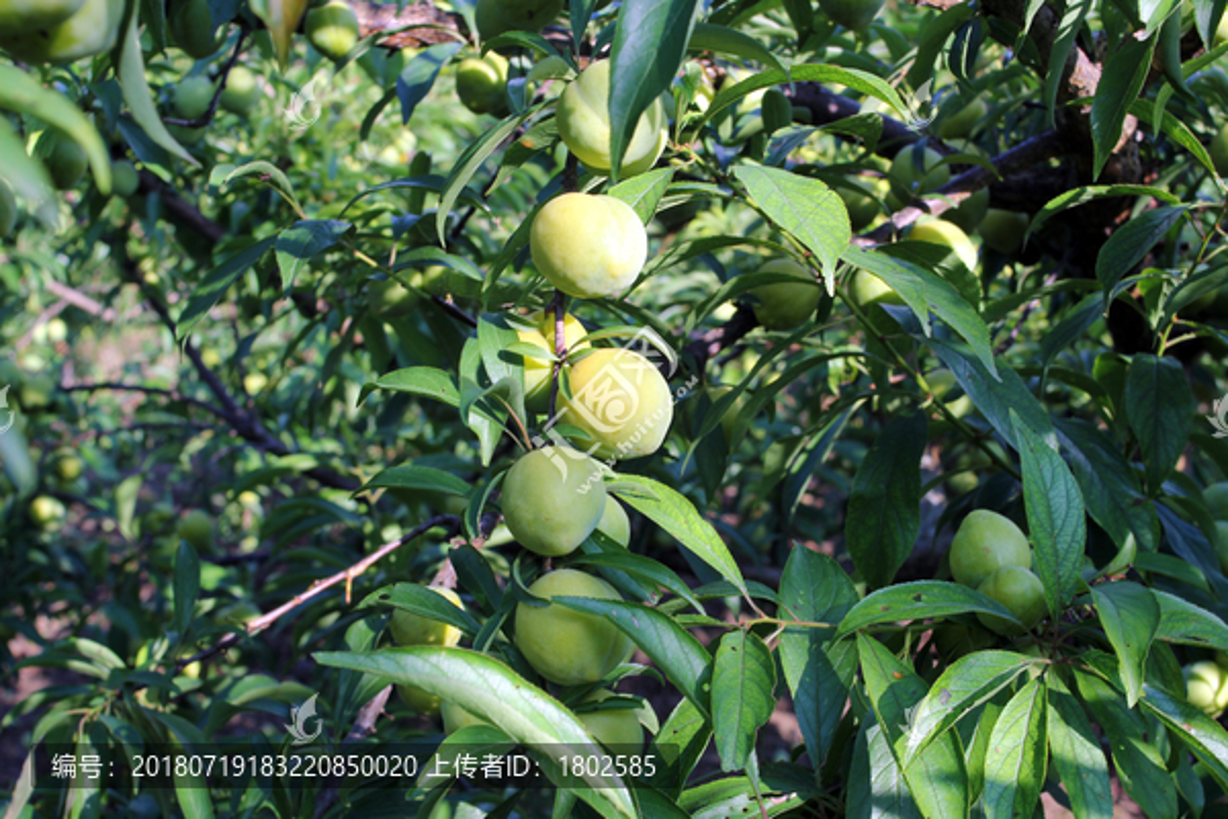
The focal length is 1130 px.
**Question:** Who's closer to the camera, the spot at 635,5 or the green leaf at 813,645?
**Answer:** The spot at 635,5.

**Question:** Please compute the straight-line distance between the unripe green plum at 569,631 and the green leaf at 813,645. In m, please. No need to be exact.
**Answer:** Approx. 0.10 m.

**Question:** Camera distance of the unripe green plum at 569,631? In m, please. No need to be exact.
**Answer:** Approx. 0.41 m.

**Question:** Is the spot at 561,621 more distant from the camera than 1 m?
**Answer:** No.

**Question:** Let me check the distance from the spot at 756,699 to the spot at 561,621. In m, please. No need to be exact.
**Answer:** Approx. 0.08 m.

